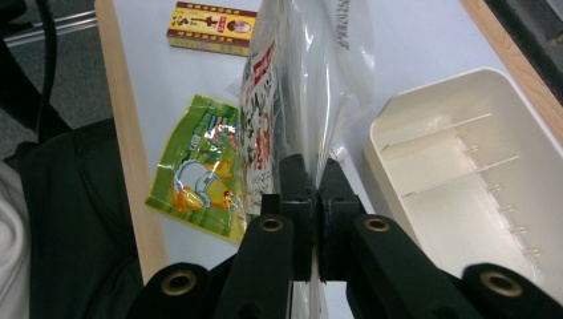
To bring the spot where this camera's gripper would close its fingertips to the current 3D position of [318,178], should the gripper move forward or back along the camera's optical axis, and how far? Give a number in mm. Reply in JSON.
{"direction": "back", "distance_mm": 19}

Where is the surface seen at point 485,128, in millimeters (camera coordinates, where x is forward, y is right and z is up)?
(318, 229, 36)

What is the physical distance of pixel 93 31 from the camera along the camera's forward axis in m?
1.188

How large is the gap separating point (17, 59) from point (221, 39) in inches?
48.77

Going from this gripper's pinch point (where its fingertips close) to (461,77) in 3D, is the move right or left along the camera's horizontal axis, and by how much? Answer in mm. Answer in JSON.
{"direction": "right", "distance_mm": 173}

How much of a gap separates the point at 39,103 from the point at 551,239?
753mm

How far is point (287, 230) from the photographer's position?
0.069 meters

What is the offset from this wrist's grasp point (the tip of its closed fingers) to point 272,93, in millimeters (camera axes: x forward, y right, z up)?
(13, -12, 37)

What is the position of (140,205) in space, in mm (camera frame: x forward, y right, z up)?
(335, -164, -53)

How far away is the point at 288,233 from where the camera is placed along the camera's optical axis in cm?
6.8

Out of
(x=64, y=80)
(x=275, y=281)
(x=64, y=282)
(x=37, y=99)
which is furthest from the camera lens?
(x=64, y=80)

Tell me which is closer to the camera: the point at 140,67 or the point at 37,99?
the point at 140,67

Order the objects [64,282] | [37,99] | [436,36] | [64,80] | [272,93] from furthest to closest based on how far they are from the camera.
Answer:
1. [64,80]
2. [37,99]
3. [436,36]
4. [64,282]
5. [272,93]

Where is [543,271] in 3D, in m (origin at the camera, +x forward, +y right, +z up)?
(0.299, 0.275, -0.116)

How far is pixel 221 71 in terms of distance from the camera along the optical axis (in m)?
0.387

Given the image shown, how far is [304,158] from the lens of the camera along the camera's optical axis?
99mm

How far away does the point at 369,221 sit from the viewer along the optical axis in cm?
7.2

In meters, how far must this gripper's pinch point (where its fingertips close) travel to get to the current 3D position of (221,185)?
0.221

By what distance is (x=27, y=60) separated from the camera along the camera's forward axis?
1127 mm

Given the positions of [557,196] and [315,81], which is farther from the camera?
[557,196]

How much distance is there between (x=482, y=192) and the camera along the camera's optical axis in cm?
33.6

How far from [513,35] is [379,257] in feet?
5.231

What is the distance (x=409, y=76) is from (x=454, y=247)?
22.5 centimetres

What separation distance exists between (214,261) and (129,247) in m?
0.183

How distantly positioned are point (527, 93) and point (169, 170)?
49.2 centimetres

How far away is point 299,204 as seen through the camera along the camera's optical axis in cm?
7.8

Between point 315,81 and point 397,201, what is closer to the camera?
point 315,81
